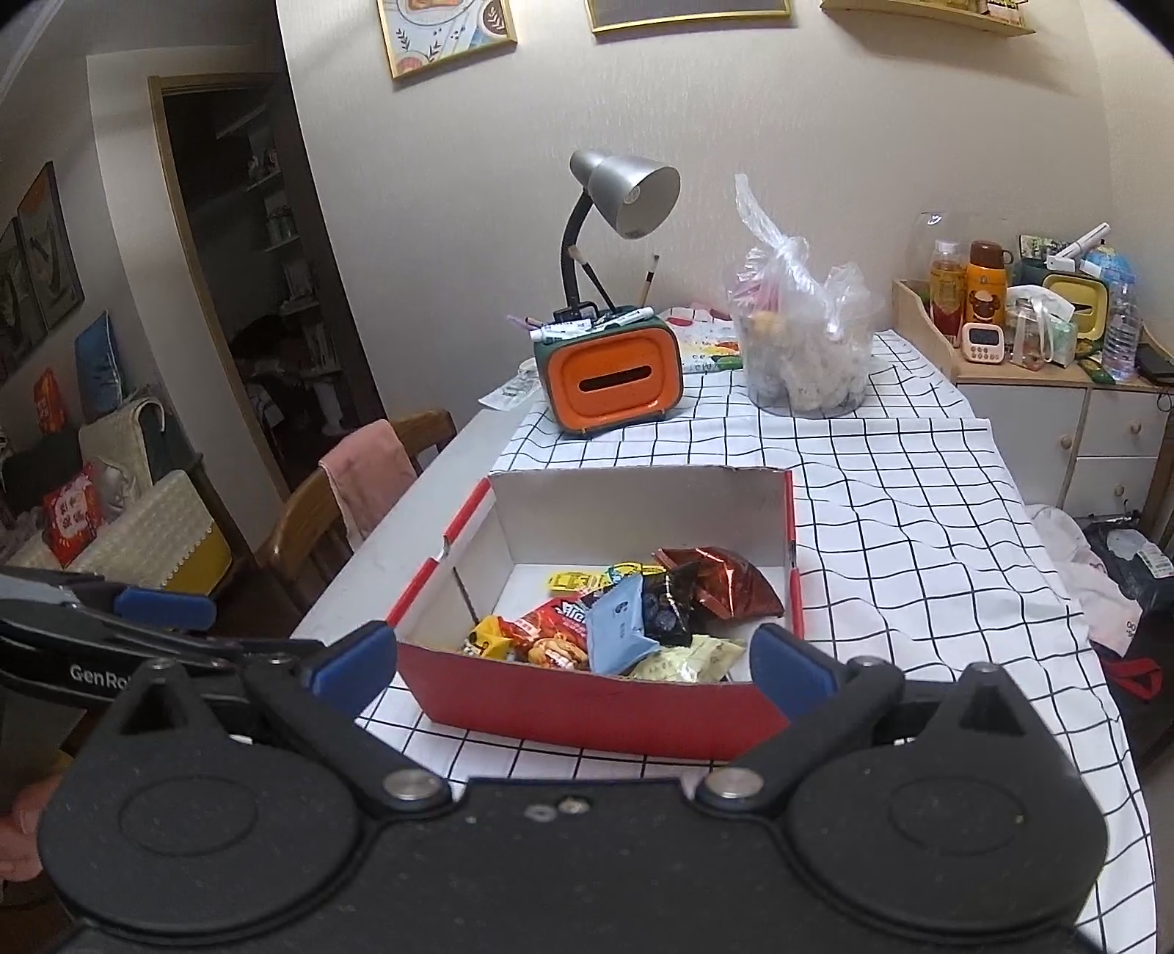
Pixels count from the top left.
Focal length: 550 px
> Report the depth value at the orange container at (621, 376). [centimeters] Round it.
About 72 cm
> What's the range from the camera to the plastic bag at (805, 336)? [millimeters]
About 635 mm
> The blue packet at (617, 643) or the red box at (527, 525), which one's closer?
The blue packet
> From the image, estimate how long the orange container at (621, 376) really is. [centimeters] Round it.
About 19 cm
